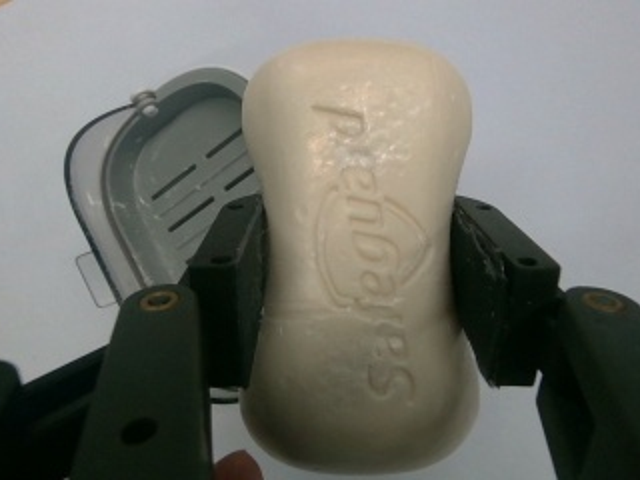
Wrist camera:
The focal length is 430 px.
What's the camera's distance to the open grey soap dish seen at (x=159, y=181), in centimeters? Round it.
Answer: Approximately 18 centimeters.
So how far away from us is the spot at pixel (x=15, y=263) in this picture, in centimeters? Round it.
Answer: Somewhere near 21 centimeters.
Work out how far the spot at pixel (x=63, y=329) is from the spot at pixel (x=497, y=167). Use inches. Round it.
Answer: Around 9 inches.
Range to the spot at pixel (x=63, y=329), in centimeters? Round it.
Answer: Depth: 20 centimeters.
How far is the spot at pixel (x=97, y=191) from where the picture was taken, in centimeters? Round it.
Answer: 17 centimeters.
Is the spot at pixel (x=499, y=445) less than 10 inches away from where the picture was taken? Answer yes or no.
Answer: Yes.
